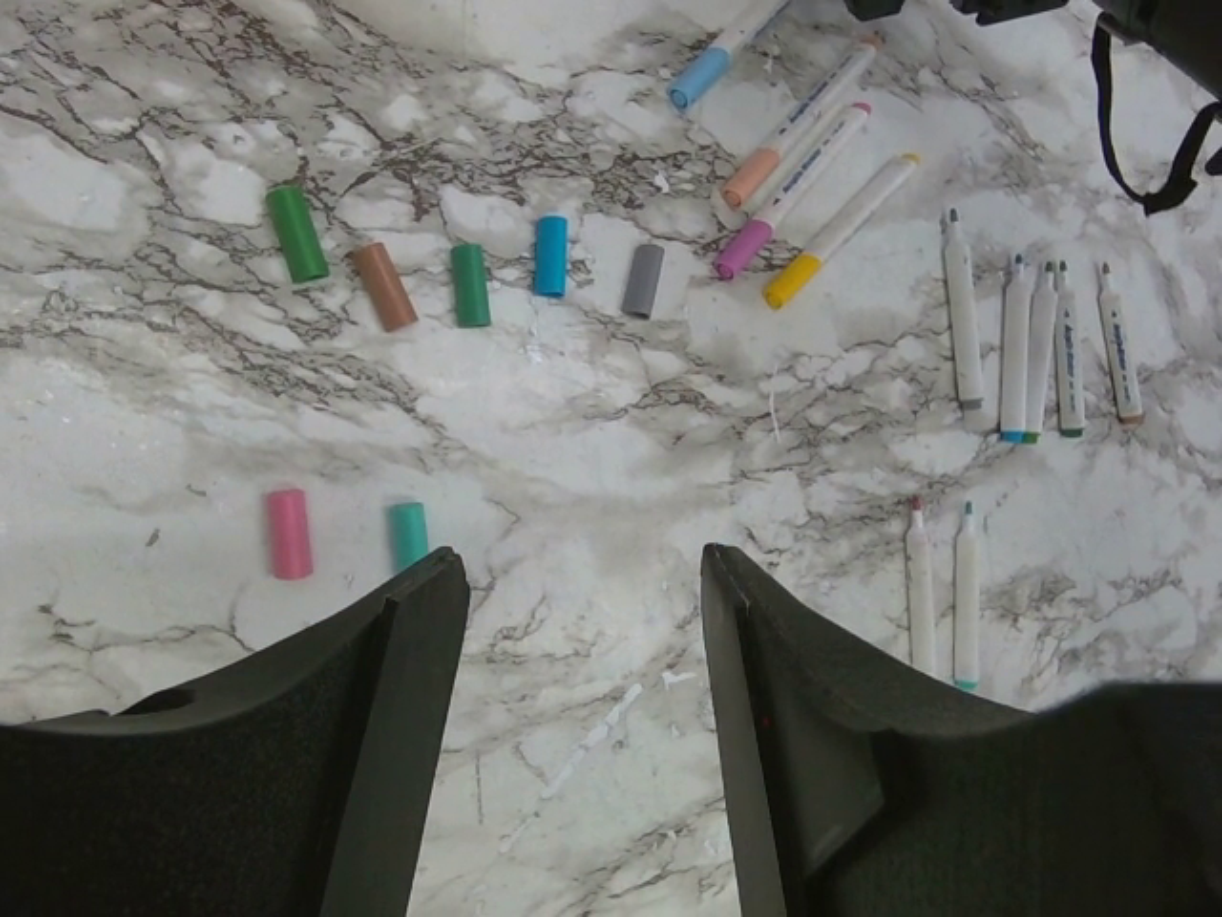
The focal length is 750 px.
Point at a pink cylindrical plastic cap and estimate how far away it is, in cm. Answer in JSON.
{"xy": [287, 505], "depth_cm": 25.7}
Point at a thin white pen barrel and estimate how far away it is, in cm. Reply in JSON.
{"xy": [850, 123], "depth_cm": 36.8}
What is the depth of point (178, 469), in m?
0.25
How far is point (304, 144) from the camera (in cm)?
25.8
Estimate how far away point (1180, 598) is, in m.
0.57
